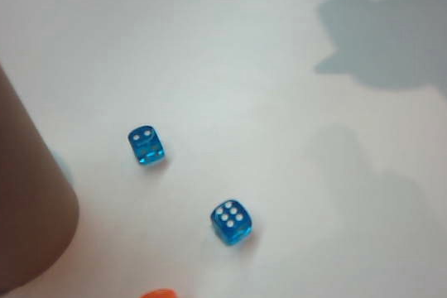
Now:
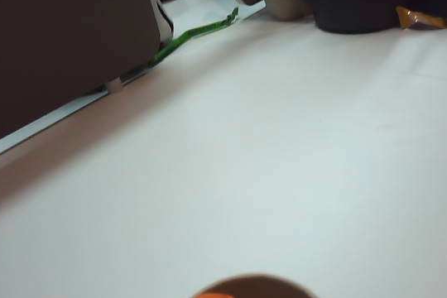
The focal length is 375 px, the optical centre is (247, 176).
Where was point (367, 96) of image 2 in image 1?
out of view
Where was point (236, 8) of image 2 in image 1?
out of view
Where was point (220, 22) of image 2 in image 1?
out of view
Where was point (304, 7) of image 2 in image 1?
out of view
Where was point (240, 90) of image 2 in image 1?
out of view
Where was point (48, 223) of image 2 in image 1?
out of view
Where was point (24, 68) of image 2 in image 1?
out of view
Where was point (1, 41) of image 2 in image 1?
out of view
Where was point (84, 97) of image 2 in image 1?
out of view
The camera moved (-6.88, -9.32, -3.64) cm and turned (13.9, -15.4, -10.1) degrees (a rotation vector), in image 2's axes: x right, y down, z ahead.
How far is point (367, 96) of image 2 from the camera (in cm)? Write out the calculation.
Same point in image 1: out of view, so can't triangulate
Depth ≈ 44.8 cm
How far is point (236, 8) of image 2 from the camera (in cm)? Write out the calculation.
Same point in image 1: out of view, so can't triangulate
Depth ≈ 73.5 cm
